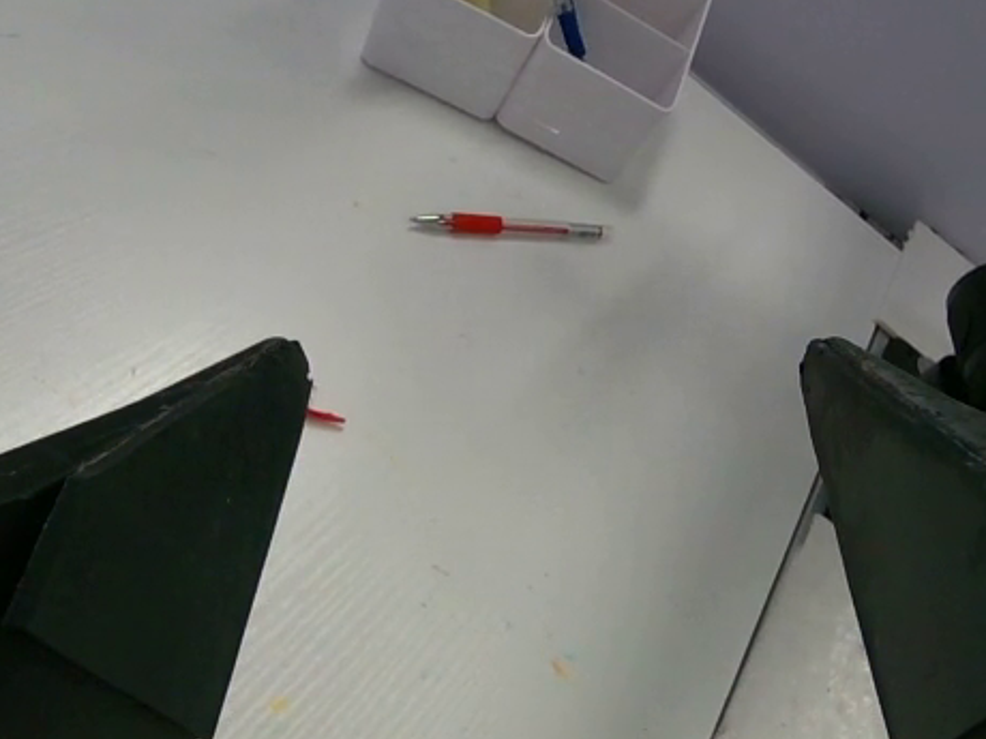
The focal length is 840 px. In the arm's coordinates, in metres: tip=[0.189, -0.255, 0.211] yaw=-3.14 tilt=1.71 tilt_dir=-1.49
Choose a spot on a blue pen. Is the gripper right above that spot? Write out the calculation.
Blue pen: at (566, 16)
Where the gripper would land: (284, 725)
Offset right in the picture ≈ 0.049 m
Offset up in the picture ≈ 0.379 m
Picture right, in the arm's axes = (cos(yaw), sin(yaw)) = (cos(-3.14), sin(-3.14)) = (-1.000, -0.002)
Picture up, in the arm's axes = (-sin(yaw), cos(yaw)) = (0.002, -1.000)
Move = offset right * picture right + offset up * picture up = 0.049 * (-1.000, -0.002) + 0.379 * (0.002, -1.000) = (-0.048, -0.379) m
Goal = tip + move = (0.189, -0.255) + (-0.048, -0.379) = (0.141, -0.634) m
Length of the move = sqrt((-0.048)^2 + (-0.379)^2) = 0.382 m
Lined up (within 0.02 m)? 0.382 >= 0.02, so no
